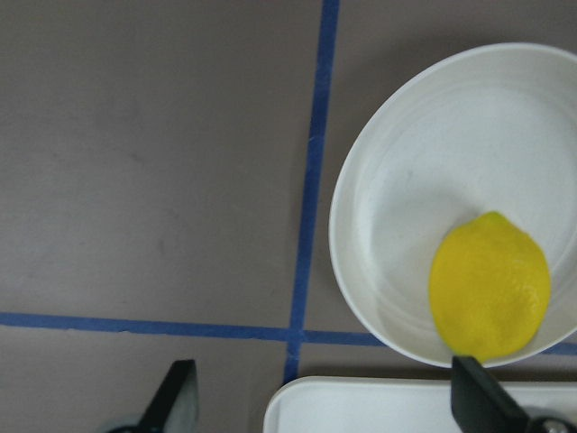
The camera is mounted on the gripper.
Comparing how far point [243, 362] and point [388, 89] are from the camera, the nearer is point [388, 89].
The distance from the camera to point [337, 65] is 0.25 meters.
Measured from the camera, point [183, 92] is 0.25 meters away.
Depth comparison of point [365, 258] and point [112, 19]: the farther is point [365, 258].
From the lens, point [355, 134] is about 0.26 meters away.
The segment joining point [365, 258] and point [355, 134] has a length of 0.08 meters.
